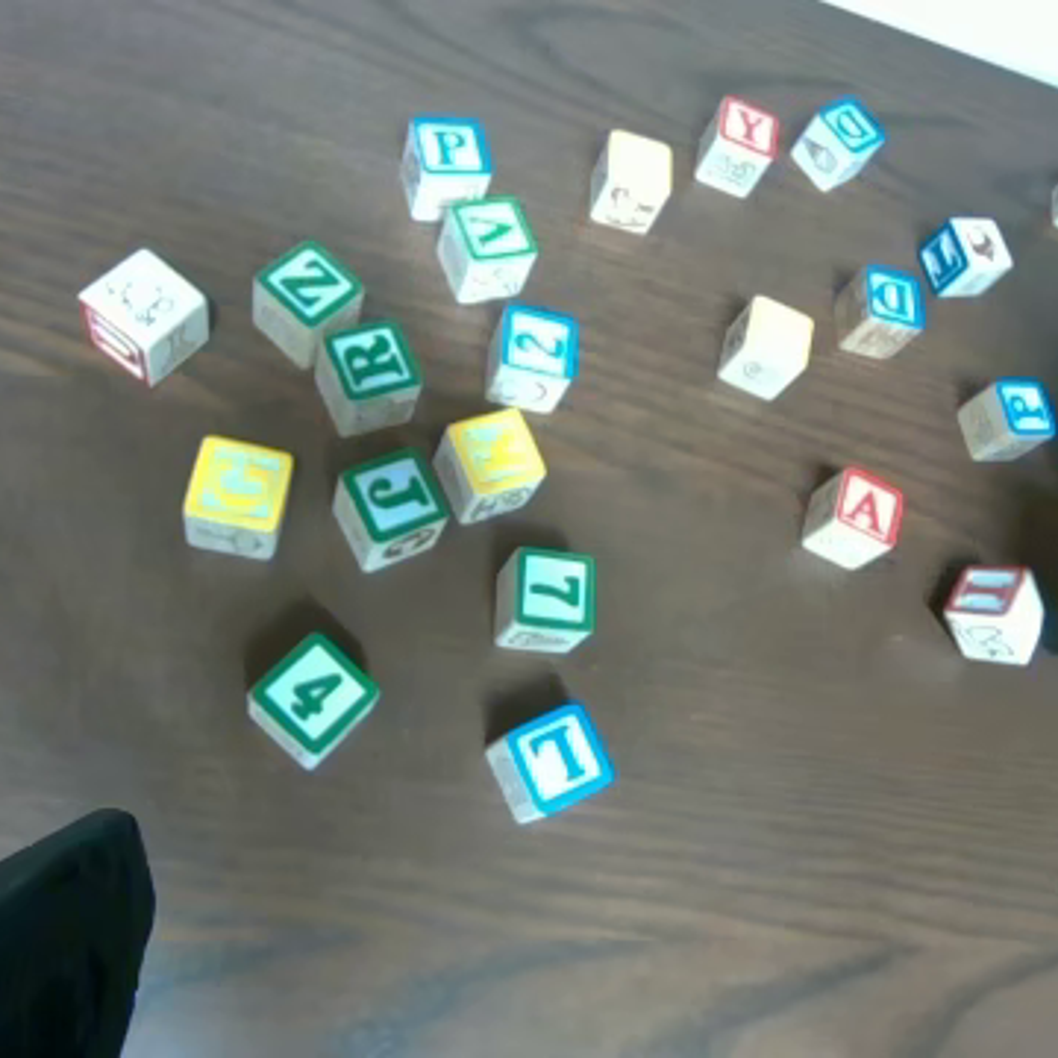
Depth reading at the block near 142,307? I'd say 0.334 m.
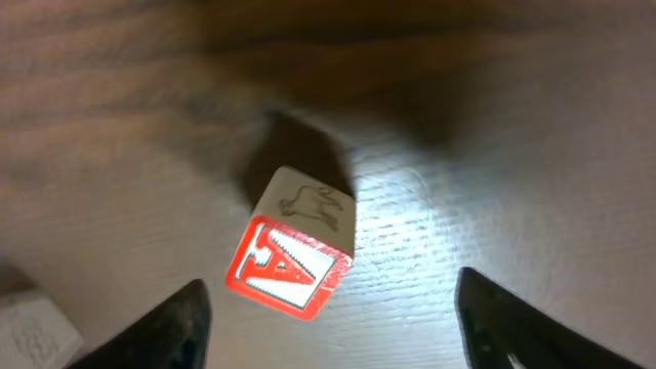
Depth reading at the block near 292,261? I'd say 0.090 m.
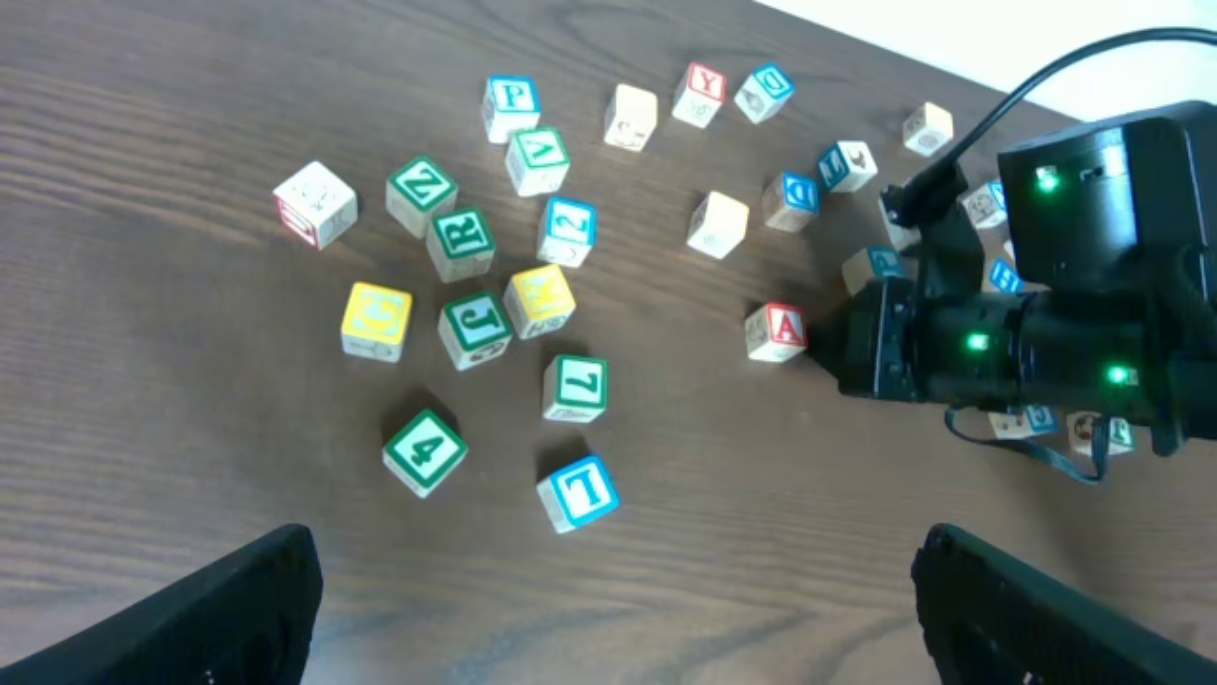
Depth reading at the blue-faced cube near 514,97? I'd say 0.403 m.
